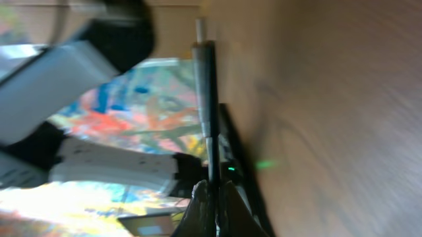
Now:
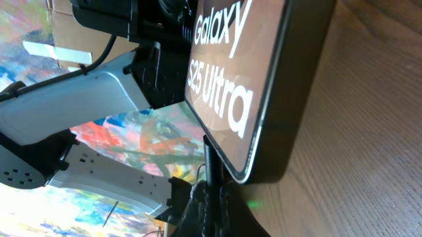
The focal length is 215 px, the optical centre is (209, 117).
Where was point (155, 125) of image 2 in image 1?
[157, 102]
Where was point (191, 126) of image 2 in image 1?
[194, 95]
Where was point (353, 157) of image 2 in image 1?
[356, 101]
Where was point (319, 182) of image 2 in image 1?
[323, 135]
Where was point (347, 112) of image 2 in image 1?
[344, 48]
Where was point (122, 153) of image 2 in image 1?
[134, 136]
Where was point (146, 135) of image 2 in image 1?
[152, 114]
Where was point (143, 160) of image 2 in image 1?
[156, 137]
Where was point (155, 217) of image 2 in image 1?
[168, 194]
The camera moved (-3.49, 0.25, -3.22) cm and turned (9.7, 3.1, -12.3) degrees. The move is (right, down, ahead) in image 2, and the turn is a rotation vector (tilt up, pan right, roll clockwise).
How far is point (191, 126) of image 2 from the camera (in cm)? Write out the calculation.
In image 1: (194, 95)
Lens distortion: small
Without the rotation = (194, 95) rotated by (-9.7, -3.1, 12.3) degrees = (184, 127)
Disparity in x = 184 − 191 = -7 px, too small to triangulate
Depth ≈ 106.8 cm
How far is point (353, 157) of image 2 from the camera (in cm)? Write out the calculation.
In image 1: (356, 101)
Lens distortion: small
Without the rotation = (356, 101) rotated by (-9.7, -3.1, 12.3) degrees = (338, 167)
Disparity in x = 338 − 353 = -15 px
Pixels from centre = 338 − 209 = 129 px
Depth = (focal length × move right − pixels from centre × move ahead) / disparity = (215 × (-3.49) − 129 × (-3.22)) / (-15) = (-750.35 − (-415.38)) / (-15) = -334.97 / (-15) = 22.3 cm
